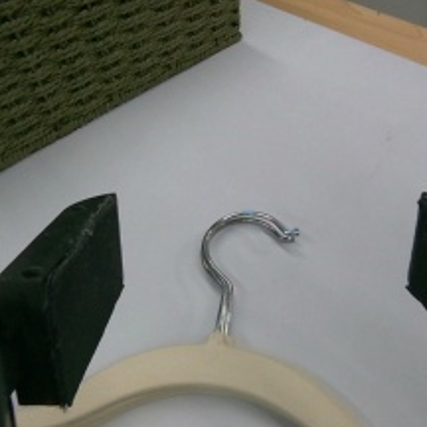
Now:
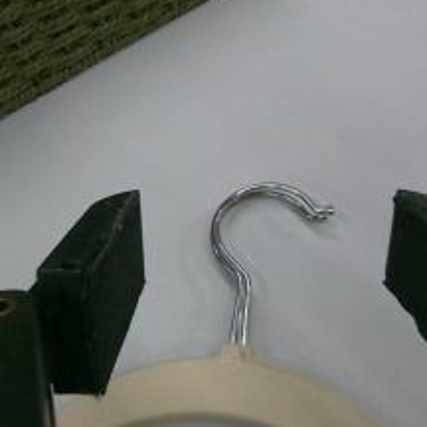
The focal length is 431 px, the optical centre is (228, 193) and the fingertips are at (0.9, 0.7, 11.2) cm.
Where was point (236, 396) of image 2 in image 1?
[222, 374]
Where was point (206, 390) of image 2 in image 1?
[195, 368]
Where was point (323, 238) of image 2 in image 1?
[292, 255]
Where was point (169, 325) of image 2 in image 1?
[165, 322]
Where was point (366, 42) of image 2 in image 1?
[331, 98]
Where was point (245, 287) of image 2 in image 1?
[229, 292]
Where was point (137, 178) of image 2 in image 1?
[138, 207]
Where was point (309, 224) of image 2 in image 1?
[280, 244]
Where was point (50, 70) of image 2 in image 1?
[68, 118]
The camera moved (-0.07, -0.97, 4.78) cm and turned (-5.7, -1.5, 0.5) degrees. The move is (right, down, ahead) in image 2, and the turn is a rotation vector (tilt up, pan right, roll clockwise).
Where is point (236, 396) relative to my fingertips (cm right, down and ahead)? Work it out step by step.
In image 1: (222, 374)
Lens distortion: small
Without the rotation = (222, 374) rotated by (5.7, 1.5, -0.5) degrees = (235, 325)
Disparity in y = 325 - 396 = -71 px
Pixels from centre = 325 - 193 = 132 px
Depth = (focal length * move down - pixels from centre * move ahead) / disparity = (431 * (-0.97) - 132 * 4.78) / (-71) = (-418.07 - 630.96) / (-71) = -1049.03 / (-71) = 14.8 cm
Right of the camera = (x - centre x) * depth / focal length = (236 - 228) * 14.8 / 431 = 0.3 cm
Down from the camera = (y - centre y) * depth / focal length = (396 - 193) * 14.8 / 431 = 7.0 cm
Offset = (right, down, depth) - fingertips = (0.3, 7.0, 14.8) - (0.9, 0.7, 11.2) = (-0.6, 6.3, 3.6) cm
If I closed now, would that point be between the fingertips? no
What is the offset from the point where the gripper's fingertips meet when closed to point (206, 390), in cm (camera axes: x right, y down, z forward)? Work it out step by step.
In image 1: (195, 368)
Lens distortion: small
Without the rotation = (195, 368) rotated by (5.7, 1.5, -0.5) degrees = (209, 320)
Disparity in y = 320 - 390 = -70 px
Pixels from centre = 320 - 193 = 127 px
Depth = (focal length * move down - pixels from centre * move ahead) / disparity = (431 * (-0.97) - 127 * 4.78) / (-70) = (-418.07 - 607.06) / (-70) = -1025.13 / (-70) = 14.6 cm
Right of the camera = (x - centre x) * depth / focal length = (206 - 228) * 14.6 / 431 = -0.7 cm
Down from the camera = (y - centre y) * depth / focal length = (390 - 193) * 14.6 / 431 = 6.7 cm
Offset = (right, down, depth) - fingertips = (-0.7, 6.7, 14.6) - (0.9, 0.7, 11.2) = (-1.6, 6.0, 3.4) cm
If I closed now, would that point be between the fingertips? no
